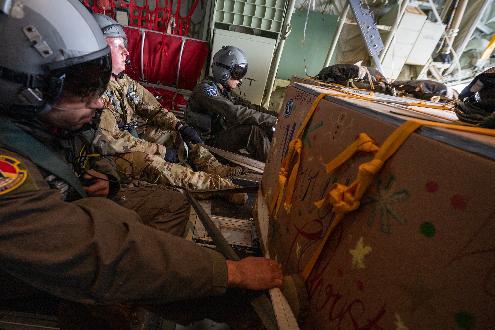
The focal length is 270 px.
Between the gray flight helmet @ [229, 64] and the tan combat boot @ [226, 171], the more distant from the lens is the gray flight helmet.
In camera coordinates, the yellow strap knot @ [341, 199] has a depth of 63.0 centimetres.
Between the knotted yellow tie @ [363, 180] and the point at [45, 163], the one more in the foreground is the knotted yellow tie @ [363, 180].
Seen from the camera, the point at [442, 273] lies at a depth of 49.9 centimetres.
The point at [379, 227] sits 58.0 centimetres from the camera.
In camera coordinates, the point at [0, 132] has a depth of 65.9 centimetres.
